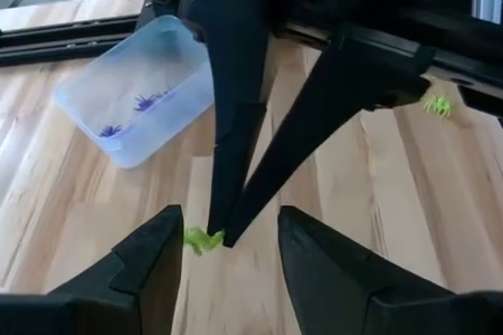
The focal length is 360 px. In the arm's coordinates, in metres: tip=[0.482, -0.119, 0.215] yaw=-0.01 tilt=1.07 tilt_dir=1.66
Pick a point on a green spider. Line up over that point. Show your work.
Green spider: at (438, 106)
Where the gripper would land: below the image
Gap right in the image ≈ 0.212 m
Gap up in the image ≈ 0.241 m
Image right, in the arm's axes = (cos(yaw), sin(yaw)) = (cos(-0.01), sin(-0.01)) = (1.000, -0.010)
Image up, in the arm's axes = (-sin(yaw), cos(yaw)) = (0.010, 1.000)
Move = gap right × image right + gap up × image up = 0.212 × (1.000, -0.010) + 0.241 × (0.010, 1.000) = (0.214, 0.239) m
Target = tip + move = (0.482, -0.119) + (0.214, 0.239) = (0.696, 0.120) m
Distance to move = √(0.214² + 0.239²) = 0.321 m
Lined up already (within 0.02 m)? 0.321 ≥ 0.02, so no
